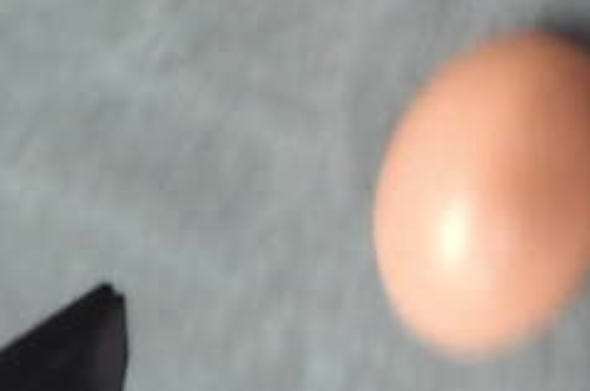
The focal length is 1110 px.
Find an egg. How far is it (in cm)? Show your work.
Location: (501, 181)
Edge pixels: (424, 339), (572, 45)
Size in pixels = √((572 − 424)² + (339 − 45)²) = 329 px
True size ≈ 6.0 cm
Distance from the camera = focal length × true size / size in pixels = 1110 × 6.0 / 329 = 20.2 cm
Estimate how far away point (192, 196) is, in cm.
24.9
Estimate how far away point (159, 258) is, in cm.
24.9
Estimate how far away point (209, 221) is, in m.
0.247
